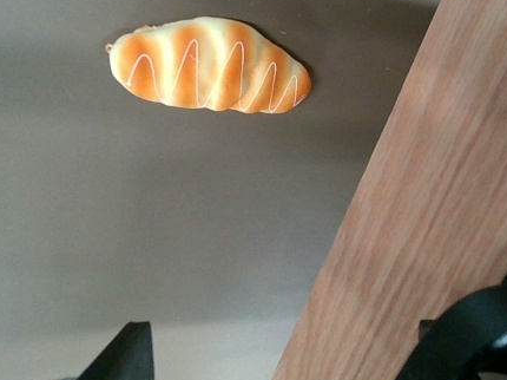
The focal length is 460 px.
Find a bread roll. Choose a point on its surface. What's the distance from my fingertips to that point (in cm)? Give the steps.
Where the fingertips would meet: at (284, 305), depth: about 16.3 cm
Bread roll: at (210, 64), depth: about 29.0 cm
Ahead = object depth - fingertip depth = 29.0 - 16.3 = 12.7 cm
Right of the fingertips: about -5.6 cm
Down from the fingertips: about -11.2 cm
Total distance = sqrt(ahead^2 + right^2 + down^2) = sqrt(12.7^2 + (-5.6)^2 + (-11.2)^2) = 17.8 cm
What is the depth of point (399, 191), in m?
0.186
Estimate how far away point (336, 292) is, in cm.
21.0
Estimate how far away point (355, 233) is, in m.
0.205
